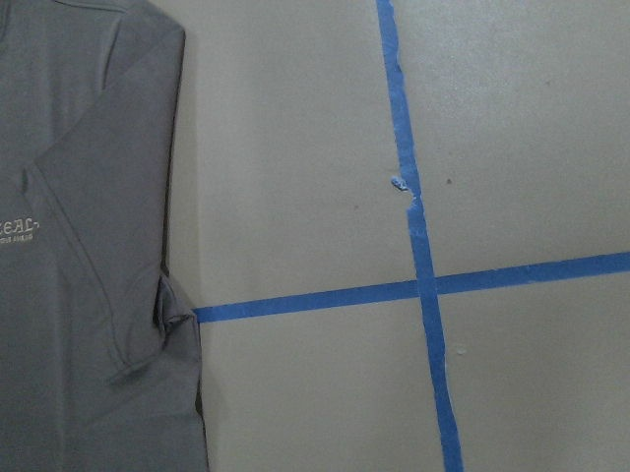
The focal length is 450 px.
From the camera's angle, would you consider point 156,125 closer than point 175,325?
No

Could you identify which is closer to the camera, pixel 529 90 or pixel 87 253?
pixel 529 90

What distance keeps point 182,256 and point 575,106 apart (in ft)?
0.813

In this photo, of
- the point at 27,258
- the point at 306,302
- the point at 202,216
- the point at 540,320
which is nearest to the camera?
the point at 540,320

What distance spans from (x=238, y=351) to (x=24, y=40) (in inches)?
11.71

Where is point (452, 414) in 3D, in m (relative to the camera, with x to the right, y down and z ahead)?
(0.073, 0.097, 0.245)

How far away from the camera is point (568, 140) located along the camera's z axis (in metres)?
0.244

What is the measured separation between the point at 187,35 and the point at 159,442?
0.271 meters

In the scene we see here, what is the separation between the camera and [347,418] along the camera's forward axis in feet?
0.852

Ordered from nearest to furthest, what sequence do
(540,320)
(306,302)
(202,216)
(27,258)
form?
(540,320) → (306,302) → (202,216) → (27,258)

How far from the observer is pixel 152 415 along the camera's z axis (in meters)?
0.289

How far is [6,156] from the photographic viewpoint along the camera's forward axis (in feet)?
1.135

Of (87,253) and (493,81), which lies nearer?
(493,81)

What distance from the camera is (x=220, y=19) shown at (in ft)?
1.015

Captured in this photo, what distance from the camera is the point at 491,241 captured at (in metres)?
0.249

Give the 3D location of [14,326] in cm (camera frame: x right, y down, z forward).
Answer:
(-21.7, 6.6, 32.6)

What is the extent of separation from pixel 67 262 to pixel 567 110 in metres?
0.330

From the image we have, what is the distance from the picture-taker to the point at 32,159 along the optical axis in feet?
1.113

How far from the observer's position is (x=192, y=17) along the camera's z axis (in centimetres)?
31.6

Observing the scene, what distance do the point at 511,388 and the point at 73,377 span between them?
0.906ft

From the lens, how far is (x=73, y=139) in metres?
0.331

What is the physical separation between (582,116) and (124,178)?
0.285 meters

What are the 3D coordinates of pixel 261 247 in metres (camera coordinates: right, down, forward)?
(-0.034, 0.008, 0.284)
